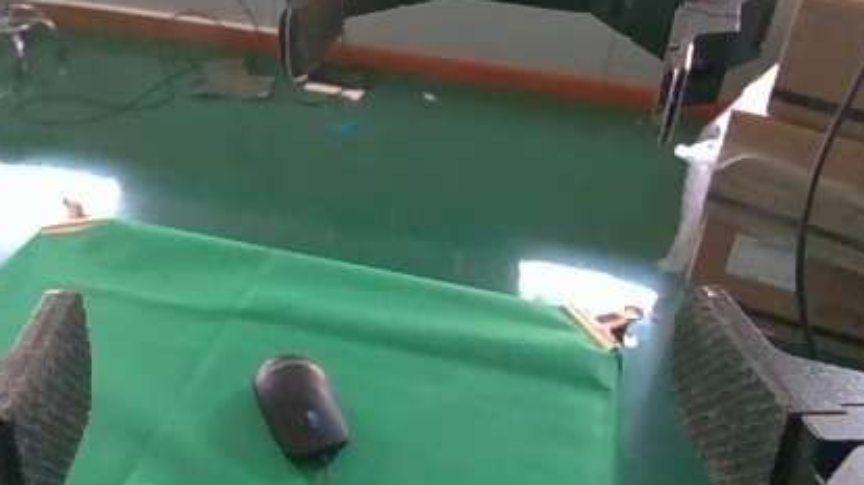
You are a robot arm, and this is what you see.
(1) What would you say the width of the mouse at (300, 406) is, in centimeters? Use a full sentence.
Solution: To grasp the mouse at (300, 406), the gripper must open about 5.9 centimeters.
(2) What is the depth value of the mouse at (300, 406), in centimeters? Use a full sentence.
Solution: The mouse at (300, 406) has a depth from the camera of 70.9 centimeters.
